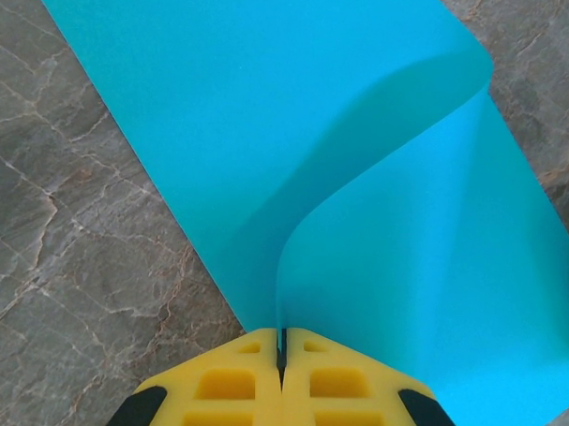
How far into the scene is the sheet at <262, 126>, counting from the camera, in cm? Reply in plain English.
The sheet at <262, 126> appears at a camera distance of 9.9 centimetres.
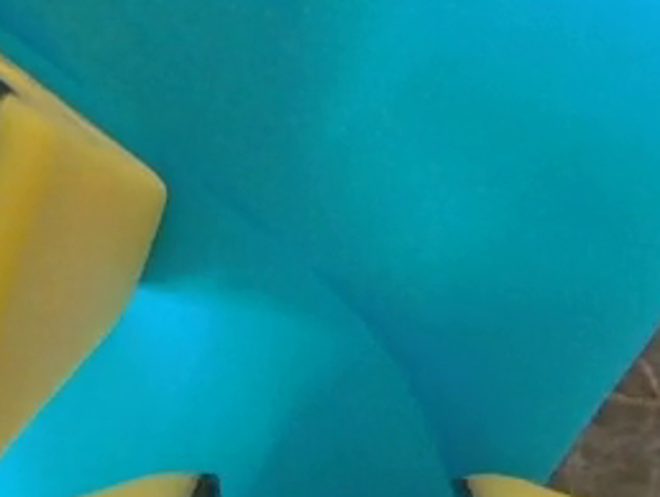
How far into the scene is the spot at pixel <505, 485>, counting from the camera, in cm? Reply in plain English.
The spot at pixel <505, 485> appears at a camera distance of 8.8 centimetres.
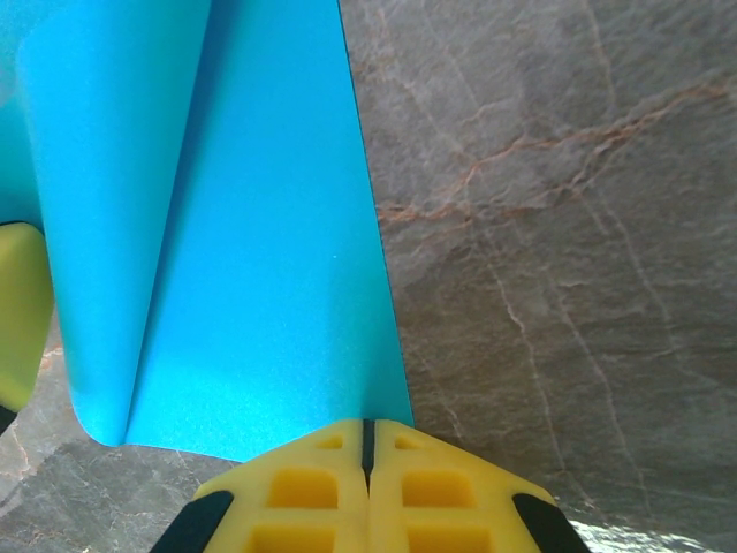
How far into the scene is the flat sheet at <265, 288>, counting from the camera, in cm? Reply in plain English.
The flat sheet at <265, 288> appears at a camera distance of 9.1 centimetres.
